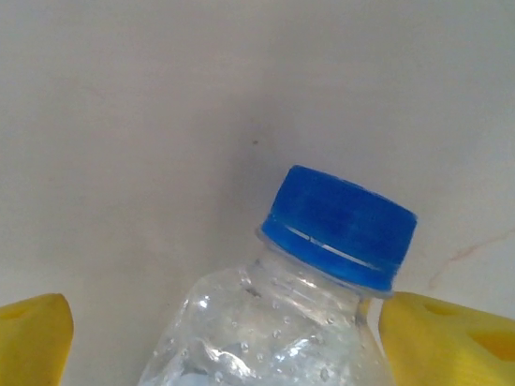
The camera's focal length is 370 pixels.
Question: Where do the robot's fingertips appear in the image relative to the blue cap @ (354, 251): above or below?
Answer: below

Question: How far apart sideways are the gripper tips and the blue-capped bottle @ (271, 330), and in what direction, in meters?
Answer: right: 0.012

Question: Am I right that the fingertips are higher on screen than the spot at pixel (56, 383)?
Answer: yes

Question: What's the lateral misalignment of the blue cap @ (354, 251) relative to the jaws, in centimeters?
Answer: right: 2.9

